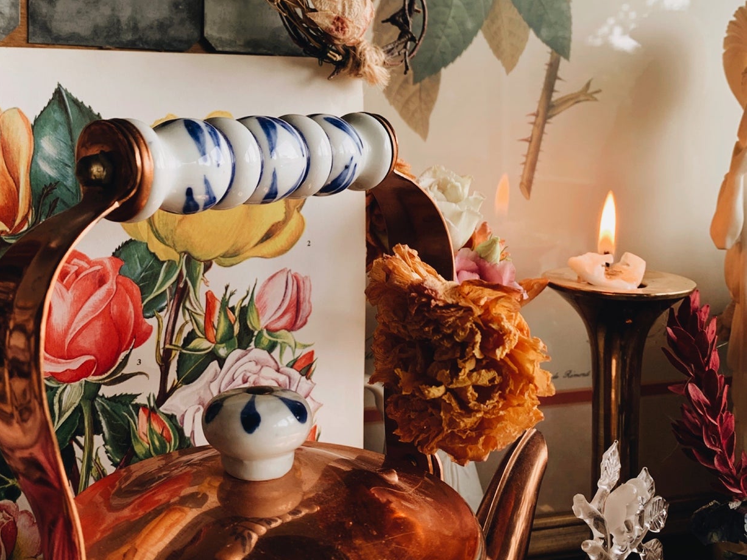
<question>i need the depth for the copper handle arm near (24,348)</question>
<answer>326 millimeters</answer>
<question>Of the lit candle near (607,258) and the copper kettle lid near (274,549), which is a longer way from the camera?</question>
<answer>The lit candle</answer>
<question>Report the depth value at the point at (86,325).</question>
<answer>496 millimeters</answer>
